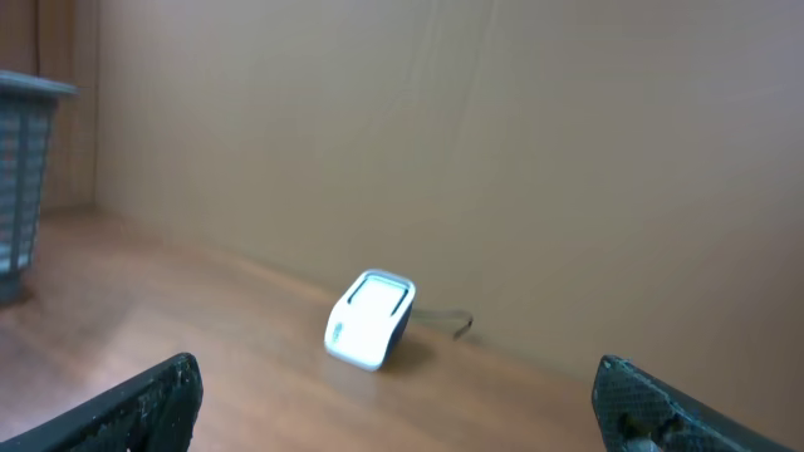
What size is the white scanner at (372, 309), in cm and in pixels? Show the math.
Actual span ≈ 14.1 cm
Endpoints: (347, 360), (390, 274)
Span in pixels = sqrt((390 - 347)^2 + (360 - 274)^2) = 96 px
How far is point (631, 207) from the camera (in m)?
0.56
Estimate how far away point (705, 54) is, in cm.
50.5
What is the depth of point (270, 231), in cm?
79.9
